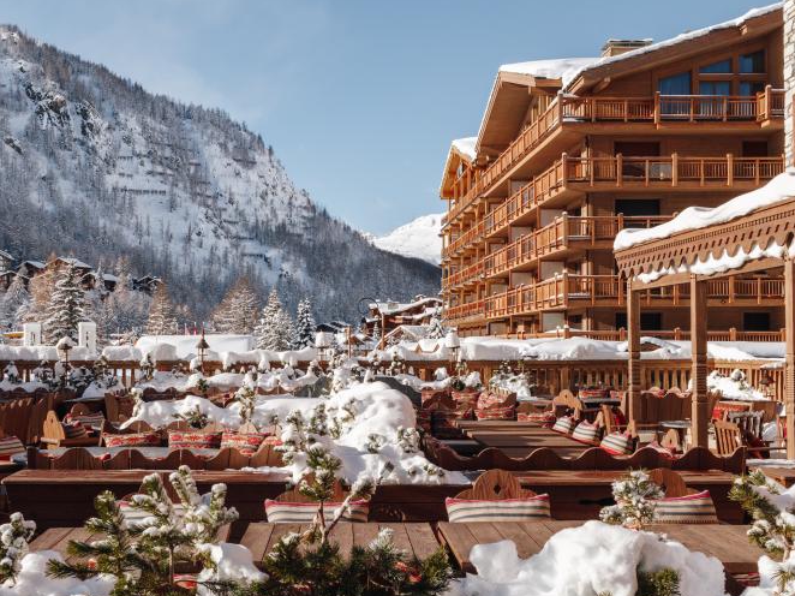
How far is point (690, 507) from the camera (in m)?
4.098
